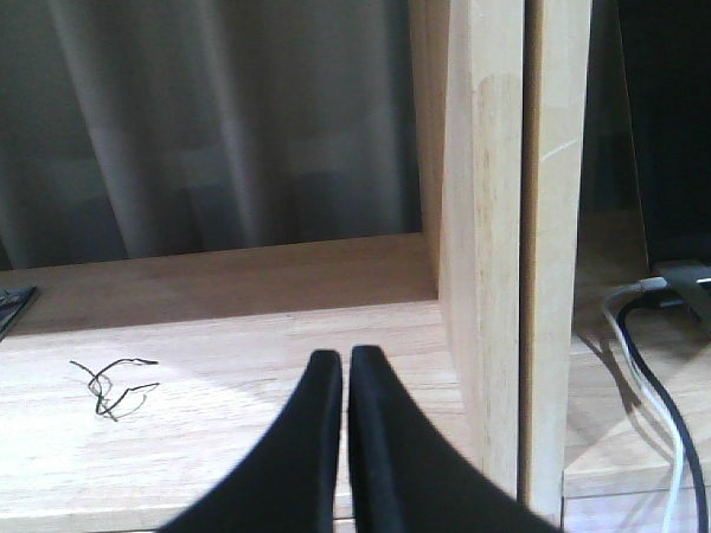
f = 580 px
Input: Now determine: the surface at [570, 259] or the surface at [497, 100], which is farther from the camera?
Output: The surface at [570, 259]
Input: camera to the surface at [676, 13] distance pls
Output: 427 mm
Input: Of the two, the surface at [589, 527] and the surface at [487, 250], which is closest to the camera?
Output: The surface at [487, 250]
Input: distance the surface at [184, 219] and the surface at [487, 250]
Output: 479 mm
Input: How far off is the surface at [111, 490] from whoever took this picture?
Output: 324 mm
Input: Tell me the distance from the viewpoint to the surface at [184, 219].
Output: 649 mm
